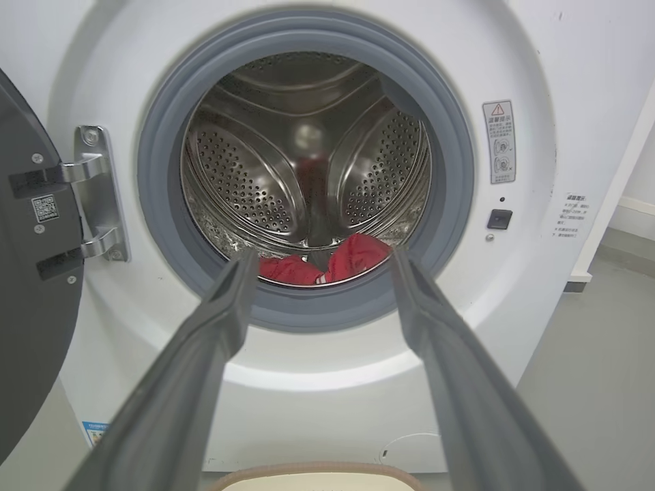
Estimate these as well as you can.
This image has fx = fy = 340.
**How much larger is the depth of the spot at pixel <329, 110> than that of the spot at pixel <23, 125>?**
Roughly 41.9 cm farther from the camera.

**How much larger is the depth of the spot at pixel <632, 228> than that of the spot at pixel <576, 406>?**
Roughly 81.8 cm farther from the camera.

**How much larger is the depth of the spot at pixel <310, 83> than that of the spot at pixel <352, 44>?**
Roughly 34.1 cm farther from the camera.

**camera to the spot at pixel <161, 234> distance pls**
Estimated at 35.6 cm.

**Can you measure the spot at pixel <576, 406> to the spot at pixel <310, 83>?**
roughly 88.4 cm

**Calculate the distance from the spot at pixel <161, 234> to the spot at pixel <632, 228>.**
Around 201.7 cm.

